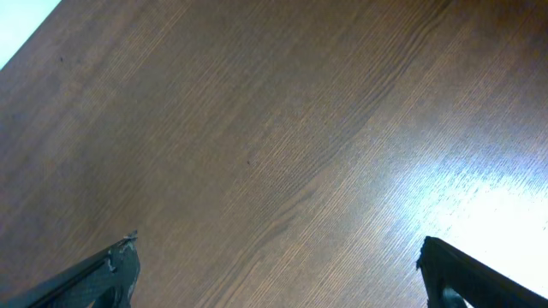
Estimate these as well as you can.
Is point (324, 264) in excess of 20 cm from the lens? Reply YES or NO.
Answer: YES
Estimate how far point (128, 282) lies from point (421, 109) in the physical scene.
Answer: approximately 35.6 cm
If I'm looking through this camera, how far away is point (413, 275)?
Answer: approximately 32.2 cm
Point (324, 264) from point (48, 212), distance?
Answer: approximately 35.0 cm
Please tell me the depth of point (24, 161) as seen from the camera.
Answer: approximately 35.6 cm
what is distance between point (498, 263) and point (24, 161)
Answer: approximately 59.6 cm
between point (128, 282) and point (498, 263) which is further from camera
Answer: point (498, 263)
Camera distance of point (421, 109)?
Answer: approximately 34.2 cm
